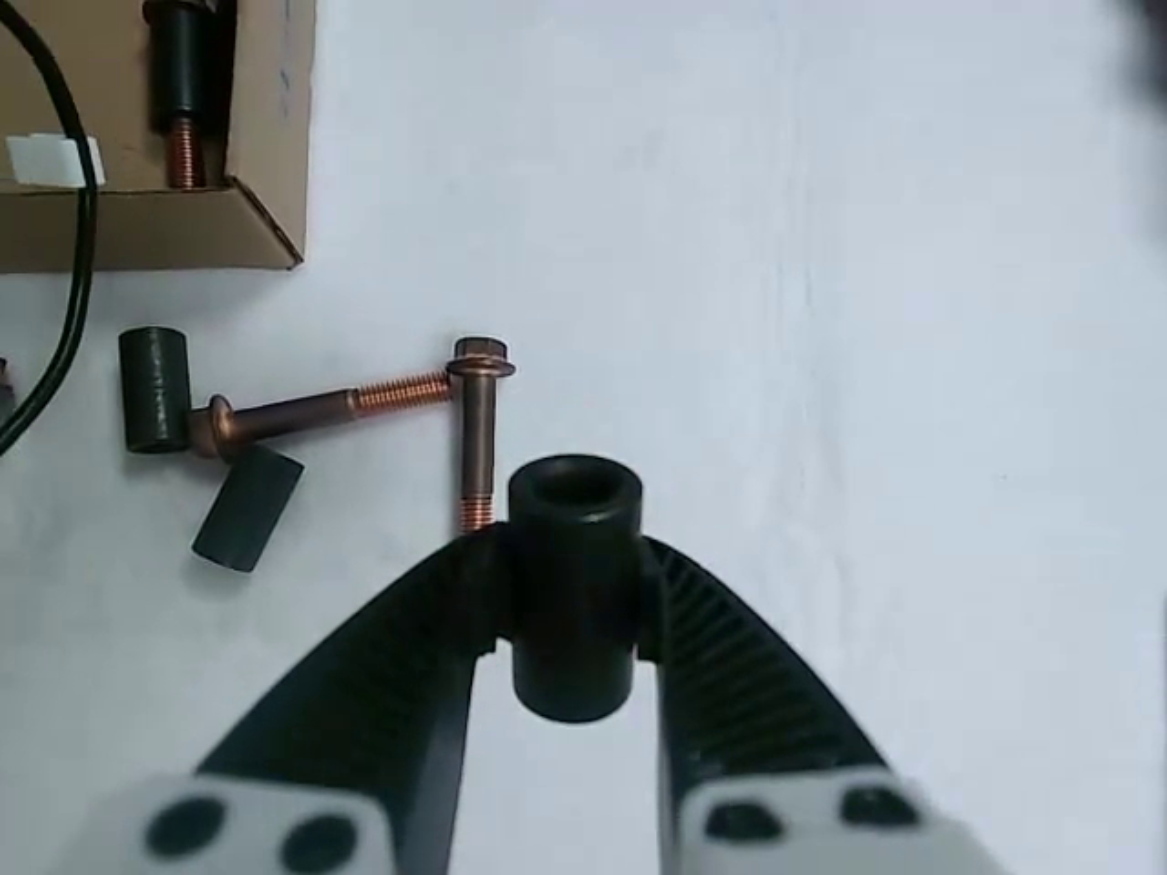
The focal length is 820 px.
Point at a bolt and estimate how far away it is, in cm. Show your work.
Pixel: (221, 429)
Endpoints: (189, 431), (423, 405)
Size in the image = √((423 − 189)² + (431 − 405)²) = 235 px
True size ≈ 6.4 cm
Depth = focal length × true size / size in the image = 820 × 6.4 / 235 = 22.3 cm
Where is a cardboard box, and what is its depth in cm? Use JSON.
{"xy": [245, 223], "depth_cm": 22.0}
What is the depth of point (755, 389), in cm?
24.4
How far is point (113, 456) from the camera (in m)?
0.24
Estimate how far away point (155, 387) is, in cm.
23.1
